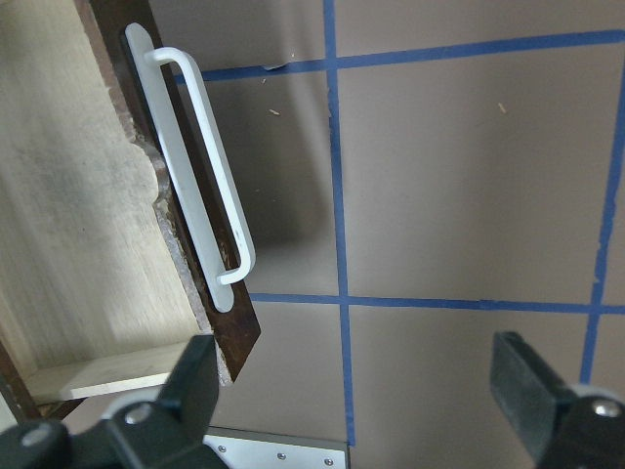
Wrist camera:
How far from the camera would you say the surface at (x=285, y=33) is, in mm? No need to be exact. Say it as you would aloud.
Four hundred eight millimetres
Of the surface at (x=38, y=182) and the surface at (x=473, y=198), which one is farther from the camera?
The surface at (x=473, y=198)
Which is farther from the spot the photo was taken from, the surface at (x=119, y=29) or the surface at (x=593, y=348)?
The surface at (x=593, y=348)
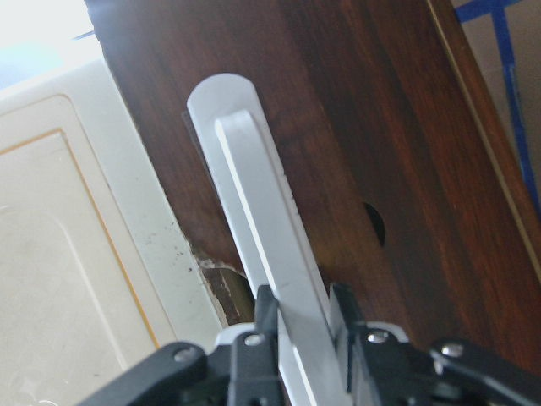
How far from the camera would you say the surface at (x=279, y=27) is, in mm? No need to be exact. Say it as you would aloud.
One hundred seventy-five millimetres
Of the surface at (x=429, y=247) and the surface at (x=293, y=359), which one is farther from the camera?
The surface at (x=429, y=247)
